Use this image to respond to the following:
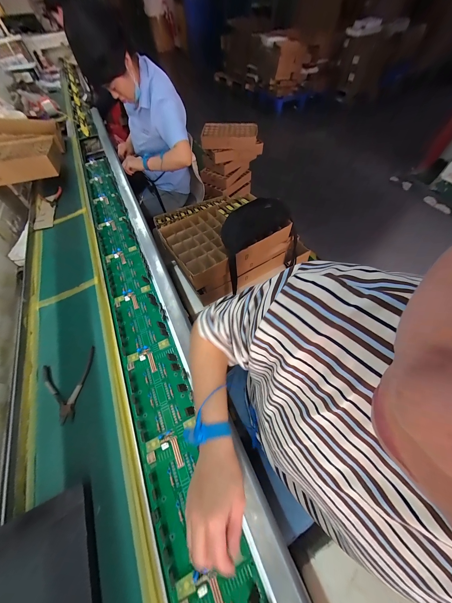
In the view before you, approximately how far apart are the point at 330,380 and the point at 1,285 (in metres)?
0.904

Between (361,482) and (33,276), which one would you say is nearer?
(361,482)

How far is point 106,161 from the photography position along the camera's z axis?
939mm

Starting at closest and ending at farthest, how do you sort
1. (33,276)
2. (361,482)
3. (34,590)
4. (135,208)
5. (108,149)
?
(361,482) → (34,590) → (33,276) → (135,208) → (108,149)

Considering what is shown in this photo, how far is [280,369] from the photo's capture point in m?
0.235

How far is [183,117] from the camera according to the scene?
854mm

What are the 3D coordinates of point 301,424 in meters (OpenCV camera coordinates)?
(0.089, 0.144, 0.233)

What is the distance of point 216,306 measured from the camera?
363 mm

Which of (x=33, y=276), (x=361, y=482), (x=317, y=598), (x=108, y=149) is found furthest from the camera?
(x=108, y=149)

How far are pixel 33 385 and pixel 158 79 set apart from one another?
1.116 meters

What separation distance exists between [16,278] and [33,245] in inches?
5.21

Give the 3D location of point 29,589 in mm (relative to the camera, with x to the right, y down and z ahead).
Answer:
(-258, 377, 260)

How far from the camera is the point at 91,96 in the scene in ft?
2.369

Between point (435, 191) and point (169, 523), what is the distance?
2.787m

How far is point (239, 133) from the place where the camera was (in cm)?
134.1

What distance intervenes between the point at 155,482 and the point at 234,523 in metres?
0.163

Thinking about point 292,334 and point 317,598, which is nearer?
point 292,334

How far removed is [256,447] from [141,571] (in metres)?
0.278

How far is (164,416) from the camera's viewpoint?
38.7cm

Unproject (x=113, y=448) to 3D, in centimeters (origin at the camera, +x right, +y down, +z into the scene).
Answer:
(-22.7, 29.6, 40.0)

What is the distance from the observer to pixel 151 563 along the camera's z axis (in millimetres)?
281

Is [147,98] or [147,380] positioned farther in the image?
[147,98]

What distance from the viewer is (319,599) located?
39.7 cm
